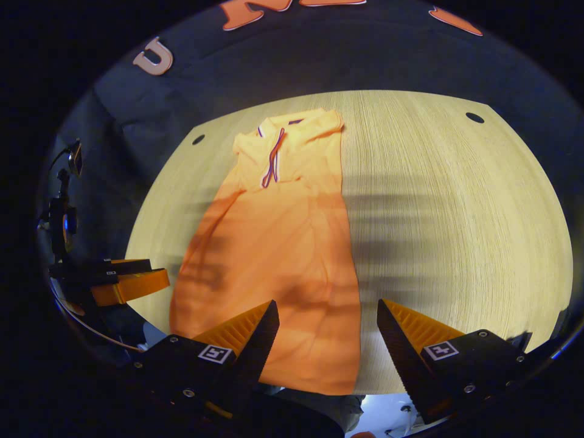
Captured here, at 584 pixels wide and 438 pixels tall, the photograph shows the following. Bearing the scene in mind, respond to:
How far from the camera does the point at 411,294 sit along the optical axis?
0.177 m

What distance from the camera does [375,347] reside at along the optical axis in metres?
0.162

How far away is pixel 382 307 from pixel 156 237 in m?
0.488

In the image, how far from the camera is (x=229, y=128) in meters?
0.542

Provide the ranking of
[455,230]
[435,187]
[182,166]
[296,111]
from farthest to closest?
[182,166]
[296,111]
[435,187]
[455,230]

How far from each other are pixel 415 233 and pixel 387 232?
0.123ft

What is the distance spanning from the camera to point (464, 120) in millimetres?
271

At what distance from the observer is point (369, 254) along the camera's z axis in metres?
0.220

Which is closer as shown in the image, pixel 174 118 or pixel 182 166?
pixel 182 166

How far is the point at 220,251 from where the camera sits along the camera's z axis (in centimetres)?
28.3

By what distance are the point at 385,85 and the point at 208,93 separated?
57.5 centimetres

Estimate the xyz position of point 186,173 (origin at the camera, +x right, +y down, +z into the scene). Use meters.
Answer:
(-0.303, -0.144, 0.483)

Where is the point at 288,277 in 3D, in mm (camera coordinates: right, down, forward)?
(-6, 82, 233)

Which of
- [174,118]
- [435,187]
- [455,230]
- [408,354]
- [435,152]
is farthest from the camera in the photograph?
[174,118]

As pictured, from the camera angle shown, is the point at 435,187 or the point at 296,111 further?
the point at 296,111

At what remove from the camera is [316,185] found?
0.292m

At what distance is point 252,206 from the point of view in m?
0.309

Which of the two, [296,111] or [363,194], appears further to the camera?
[296,111]

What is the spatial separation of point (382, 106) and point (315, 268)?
456mm

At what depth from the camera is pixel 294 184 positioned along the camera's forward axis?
30.6 centimetres

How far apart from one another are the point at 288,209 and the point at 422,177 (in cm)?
21.3

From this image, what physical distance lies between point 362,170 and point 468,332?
1.024 ft

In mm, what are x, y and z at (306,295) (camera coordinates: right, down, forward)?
(15, 103, 216)
